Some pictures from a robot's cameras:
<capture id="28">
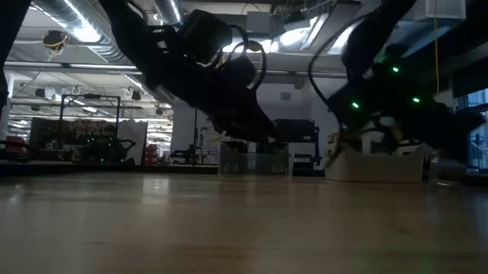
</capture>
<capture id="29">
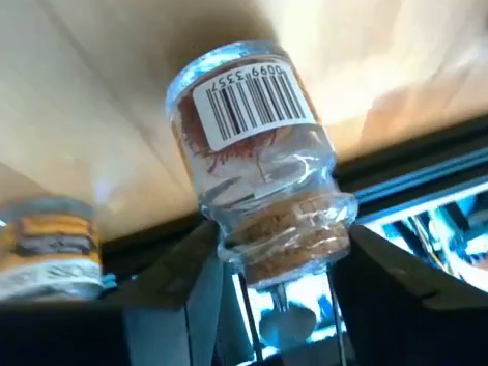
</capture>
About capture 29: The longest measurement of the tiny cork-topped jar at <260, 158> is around 6.0 cm.
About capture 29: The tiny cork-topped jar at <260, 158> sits 8.0 cm from the camera.
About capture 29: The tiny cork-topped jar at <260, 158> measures 3.8 cm across.
